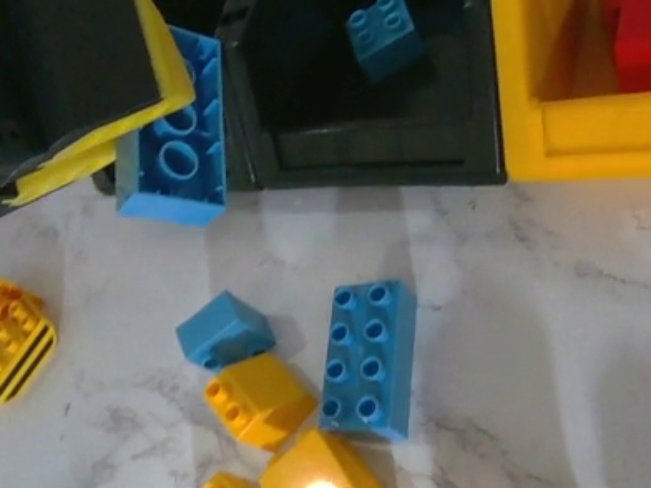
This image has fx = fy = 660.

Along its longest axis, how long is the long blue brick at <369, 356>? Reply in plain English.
Taking its longest dimension, the long blue brick at <369, 356> measures about 2.5 inches.
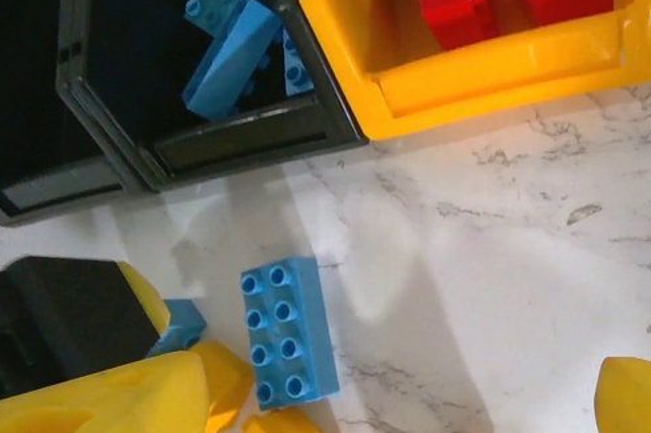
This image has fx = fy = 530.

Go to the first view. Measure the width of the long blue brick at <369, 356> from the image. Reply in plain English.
Width-wise, the long blue brick at <369, 356> comes in at 1.4 inches.
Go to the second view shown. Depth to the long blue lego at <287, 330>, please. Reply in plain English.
Relative to the camera, the long blue lego at <287, 330> sits at a depth of 9.2 inches.
